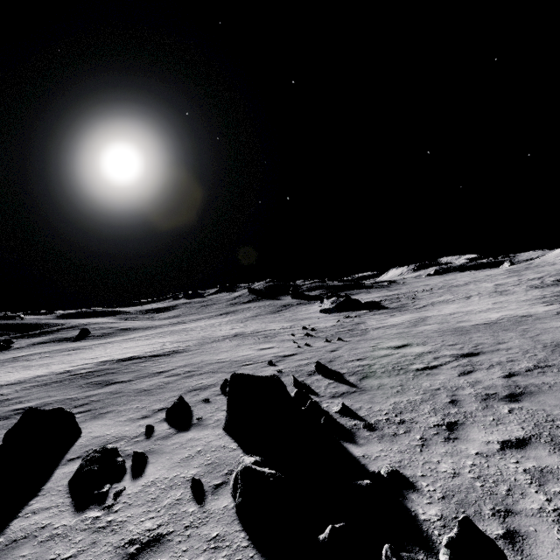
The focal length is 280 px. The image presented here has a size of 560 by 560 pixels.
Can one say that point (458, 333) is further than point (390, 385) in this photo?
Yes

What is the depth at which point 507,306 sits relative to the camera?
20.4 metres

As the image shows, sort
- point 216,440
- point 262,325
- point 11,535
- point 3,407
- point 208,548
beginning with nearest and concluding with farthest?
point 208,548, point 11,535, point 216,440, point 3,407, point 262,325

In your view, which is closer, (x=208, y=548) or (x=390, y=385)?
(x=208, y=548)

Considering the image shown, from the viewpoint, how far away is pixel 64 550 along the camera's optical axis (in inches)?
151

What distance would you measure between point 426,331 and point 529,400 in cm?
984

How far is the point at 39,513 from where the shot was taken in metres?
4.69

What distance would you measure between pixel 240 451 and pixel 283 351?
10.1 metres

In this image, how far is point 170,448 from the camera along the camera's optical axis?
21.2ft

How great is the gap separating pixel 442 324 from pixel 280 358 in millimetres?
10655

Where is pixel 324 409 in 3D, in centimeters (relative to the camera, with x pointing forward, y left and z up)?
(755, -119, -350)

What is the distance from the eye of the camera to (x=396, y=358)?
11555 mm

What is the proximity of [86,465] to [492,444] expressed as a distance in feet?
25.6

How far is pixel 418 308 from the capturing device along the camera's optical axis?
28703 millimetres

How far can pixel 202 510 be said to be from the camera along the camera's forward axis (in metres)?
4.31

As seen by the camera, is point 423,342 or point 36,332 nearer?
point 423,342

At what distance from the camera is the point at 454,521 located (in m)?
3.57

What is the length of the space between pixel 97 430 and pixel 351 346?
11446 millimetres

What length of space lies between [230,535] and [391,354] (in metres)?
10.1

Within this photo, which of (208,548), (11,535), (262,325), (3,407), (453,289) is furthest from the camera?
(453,289)

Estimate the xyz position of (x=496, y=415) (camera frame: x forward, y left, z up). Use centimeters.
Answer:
(610, -472, -295)

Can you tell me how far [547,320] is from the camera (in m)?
14.3

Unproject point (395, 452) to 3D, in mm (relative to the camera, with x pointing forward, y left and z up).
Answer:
(5207, -2140, -3214)
